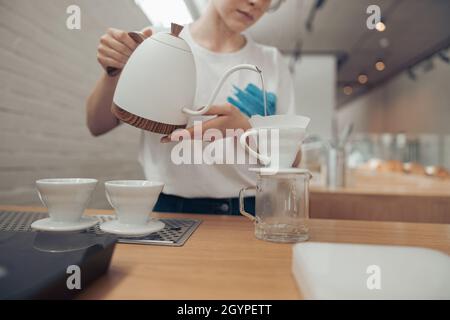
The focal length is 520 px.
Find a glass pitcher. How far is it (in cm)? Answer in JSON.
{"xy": [280, 205], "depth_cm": 98.3}
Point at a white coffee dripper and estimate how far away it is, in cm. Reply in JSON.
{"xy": [276, 139], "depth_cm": 91.7}
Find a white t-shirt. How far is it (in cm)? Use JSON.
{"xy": [205, 86], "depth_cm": 122.9}
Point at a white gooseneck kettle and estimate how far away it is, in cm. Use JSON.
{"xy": [162, 84], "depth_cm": 96.5}
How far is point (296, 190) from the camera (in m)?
0.965
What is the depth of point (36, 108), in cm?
138.9
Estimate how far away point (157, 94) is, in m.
0.961
